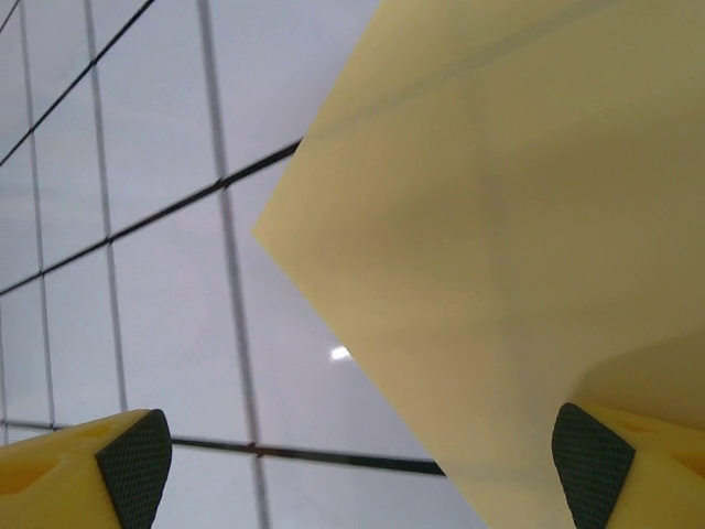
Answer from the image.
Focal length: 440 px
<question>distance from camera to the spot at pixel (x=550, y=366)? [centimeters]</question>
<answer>9.7 cm.</answer>
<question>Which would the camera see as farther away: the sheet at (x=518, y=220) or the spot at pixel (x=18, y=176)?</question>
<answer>The spot at pixel (x=18, y=176) is more distant.</answer>
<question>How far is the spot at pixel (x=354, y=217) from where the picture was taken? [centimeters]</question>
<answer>Maybe 13.0 cm.</answer>
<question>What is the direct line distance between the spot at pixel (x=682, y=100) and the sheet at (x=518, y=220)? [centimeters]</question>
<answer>I'd say 3.7 cm.</answer>
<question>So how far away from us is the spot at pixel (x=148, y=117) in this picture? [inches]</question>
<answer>7.9 in or so.</answer>
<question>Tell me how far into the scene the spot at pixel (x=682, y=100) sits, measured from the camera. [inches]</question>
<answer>Around 3.2 in.</answer>
